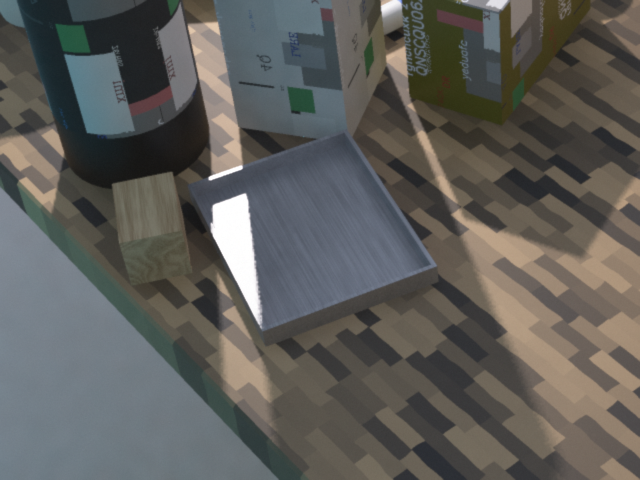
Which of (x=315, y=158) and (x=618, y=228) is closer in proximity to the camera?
(x=618, y=228)

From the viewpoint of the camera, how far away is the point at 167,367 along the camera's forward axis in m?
1.679

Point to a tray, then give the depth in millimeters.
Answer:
(310,236), 812 millimeters

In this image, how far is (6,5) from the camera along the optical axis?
3.186 ft

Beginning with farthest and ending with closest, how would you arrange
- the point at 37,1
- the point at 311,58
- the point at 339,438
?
the point at 311,58 > the point at 37,1 > the point at 339,438

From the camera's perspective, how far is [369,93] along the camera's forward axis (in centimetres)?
88.8

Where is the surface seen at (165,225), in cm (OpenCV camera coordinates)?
(-8.2, -0.8, 78.7)

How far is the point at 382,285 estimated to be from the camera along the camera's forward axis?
30.24 inches

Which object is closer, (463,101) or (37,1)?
(37,1)

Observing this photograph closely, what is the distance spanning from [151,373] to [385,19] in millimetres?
838

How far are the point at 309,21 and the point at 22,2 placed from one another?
0.506 feet

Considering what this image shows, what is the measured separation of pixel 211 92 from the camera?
3.000ft

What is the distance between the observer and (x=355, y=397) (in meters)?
0.734

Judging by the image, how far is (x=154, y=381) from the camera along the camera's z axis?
166.7 centimetres

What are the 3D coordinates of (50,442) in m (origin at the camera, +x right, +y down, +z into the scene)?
(-0.295, 0.222, 1.622)

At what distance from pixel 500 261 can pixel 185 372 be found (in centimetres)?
17.7

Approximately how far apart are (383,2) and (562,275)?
267 mm

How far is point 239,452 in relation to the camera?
1.584 metres
